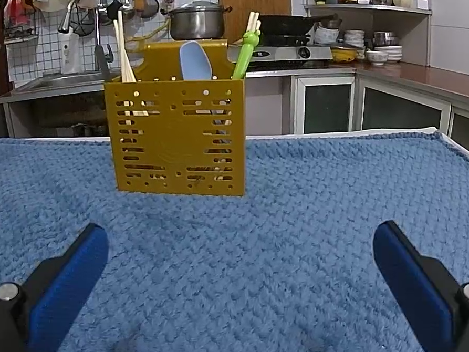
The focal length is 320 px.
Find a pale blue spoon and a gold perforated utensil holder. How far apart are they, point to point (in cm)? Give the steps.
Pale blue spoon: pixel (196, 62), depth ≈ 32.8 cm
Gold perforated utensil holder: pixel (180, 139), depth ≈ 33.9 cm
Offset across the image ≈ 8.2 cm
Depth offset = 33.9 - 32.8 = 1.1 cm
Distance = sqrt(offset across the image^2 + depth offset^2) = sqrt(8.2^2 + 1.1^2) = 8.3 cm
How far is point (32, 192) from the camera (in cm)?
34.5
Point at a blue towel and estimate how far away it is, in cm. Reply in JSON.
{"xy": [264, 231], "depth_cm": 29.0}
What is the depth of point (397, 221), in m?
0.29
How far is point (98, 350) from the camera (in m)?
0.15
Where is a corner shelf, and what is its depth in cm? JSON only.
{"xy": [370, 8], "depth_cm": 153.7}
